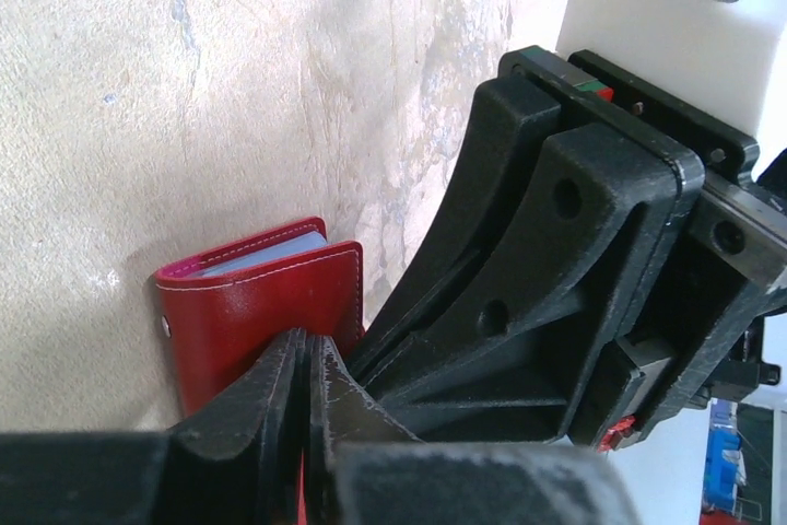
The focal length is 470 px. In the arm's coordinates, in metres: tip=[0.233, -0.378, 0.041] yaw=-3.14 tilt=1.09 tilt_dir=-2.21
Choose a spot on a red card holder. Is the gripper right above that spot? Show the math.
Red card holder: pixel (228, 311)
Where the gripper would land: (306, 342)
Offset right in the image: about -0.025 m
Offset up in the image: about 0.012 m
Image right, in the arm's axes = (cos(yaw), sin(yaw)) = (cos(-3.14), sin(-3.14)) = (-1.000, -0.002)
Image up, in the arm's axes = (-sin(yaw), cos(yaw)) = (0.002, -1.000)
Move = offset right * image right + offset up * image up = -0.025 * (-1.000, -0.002) + 0.012 * (0.002, -1.000) = (0.025, -0.012) m
New position = tip + move = (0.233, -0.378) + (0.025, -0.012) = (0.258, -0.390) m
Distance to move = sqrt(0.025^2 + (-0.012)^2) = 0.028 m
Lined up (within 0.02 m)? 0.028 >= 0.02, so no
